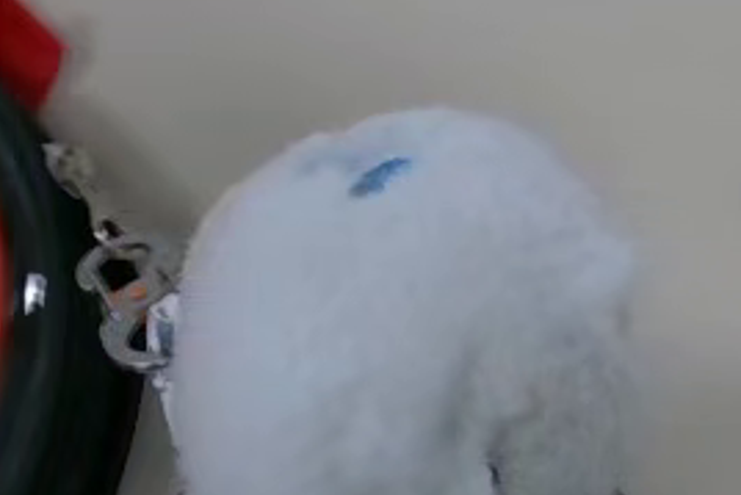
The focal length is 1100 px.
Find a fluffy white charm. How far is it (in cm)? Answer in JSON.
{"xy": [399, 405], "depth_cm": 6.1}
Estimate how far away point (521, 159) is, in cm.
6.9
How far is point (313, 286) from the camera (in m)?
0.065
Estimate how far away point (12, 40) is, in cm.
22.5
